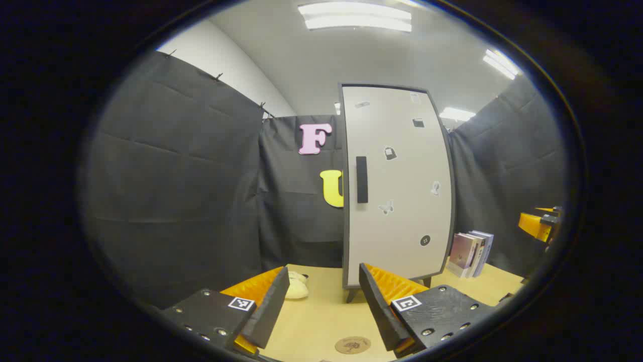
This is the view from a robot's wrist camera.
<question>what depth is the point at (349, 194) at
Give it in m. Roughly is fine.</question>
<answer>0.50 m.</answer>
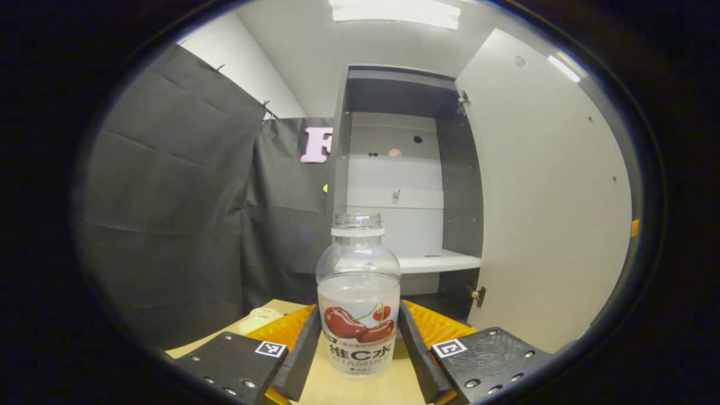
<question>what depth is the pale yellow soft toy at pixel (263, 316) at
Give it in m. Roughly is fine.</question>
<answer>0.42 m.</answer>
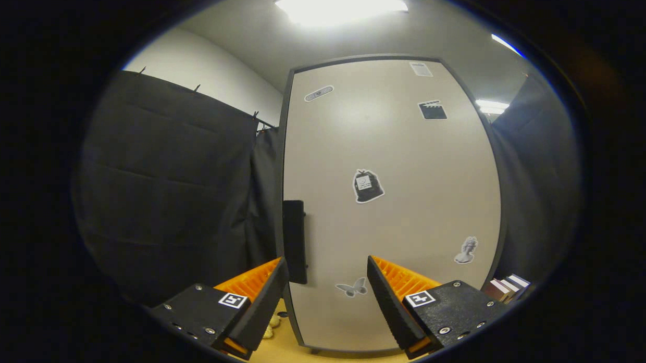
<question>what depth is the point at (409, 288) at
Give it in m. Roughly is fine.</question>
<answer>0.08 m.</answer>
